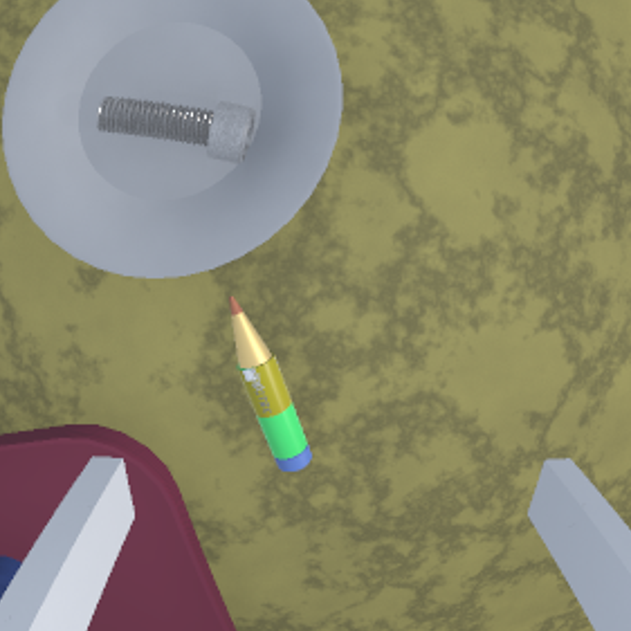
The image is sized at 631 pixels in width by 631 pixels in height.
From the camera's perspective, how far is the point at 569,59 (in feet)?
0.625

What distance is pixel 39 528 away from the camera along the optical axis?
24.1 centimetres

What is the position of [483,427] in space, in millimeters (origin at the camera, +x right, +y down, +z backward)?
(97, 62, -245)

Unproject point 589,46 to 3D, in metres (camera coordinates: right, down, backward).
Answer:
(0.144, -0.149, -0.188)

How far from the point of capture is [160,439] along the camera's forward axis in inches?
9.12

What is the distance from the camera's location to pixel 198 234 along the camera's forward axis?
7.56 inches

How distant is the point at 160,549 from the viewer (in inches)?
9.84

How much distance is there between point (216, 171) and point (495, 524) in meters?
0.269

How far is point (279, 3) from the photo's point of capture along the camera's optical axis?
164 millimetres

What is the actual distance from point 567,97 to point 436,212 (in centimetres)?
9.8

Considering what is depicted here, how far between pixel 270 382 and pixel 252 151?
10.4 cm

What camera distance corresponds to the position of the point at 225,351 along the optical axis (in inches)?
8.70

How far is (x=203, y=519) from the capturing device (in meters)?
0.249
